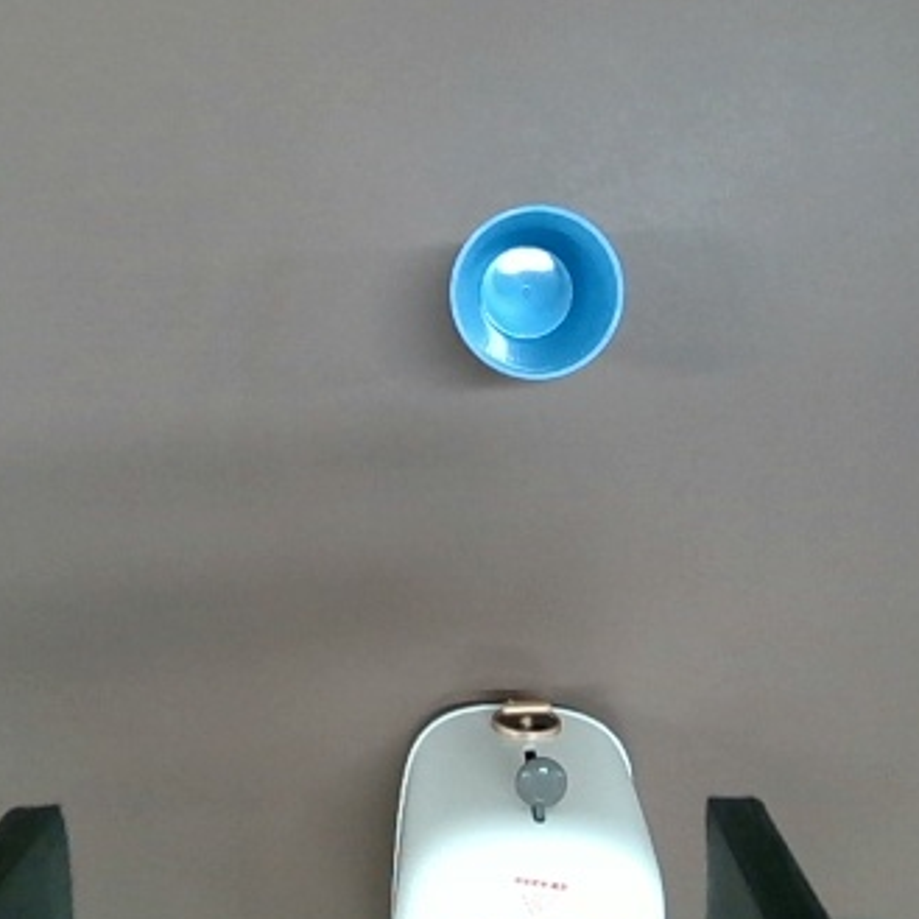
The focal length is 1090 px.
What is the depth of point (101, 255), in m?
0.63
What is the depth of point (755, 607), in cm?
65.0
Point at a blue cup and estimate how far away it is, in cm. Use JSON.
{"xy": [537, 275], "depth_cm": 60.6}
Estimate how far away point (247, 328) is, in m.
0.63
